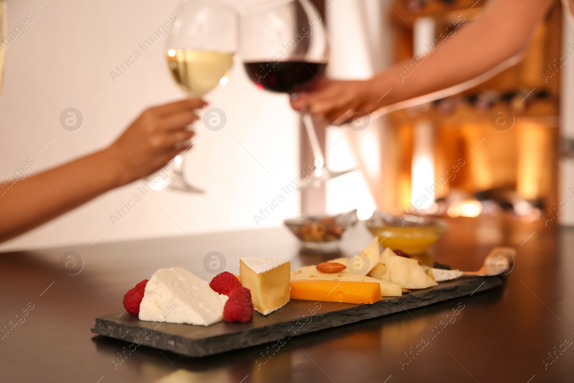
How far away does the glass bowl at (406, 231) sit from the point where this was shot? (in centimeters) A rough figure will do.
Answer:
It's 90 centimeters away.
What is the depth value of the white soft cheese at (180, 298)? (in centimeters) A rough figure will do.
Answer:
Approximately 59 centimeters.
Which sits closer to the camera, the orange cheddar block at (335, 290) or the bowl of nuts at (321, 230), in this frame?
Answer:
Looks like the orange cheddar block.
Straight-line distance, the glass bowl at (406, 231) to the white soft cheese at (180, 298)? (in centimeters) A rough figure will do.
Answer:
They're about 38 centimeters apart.
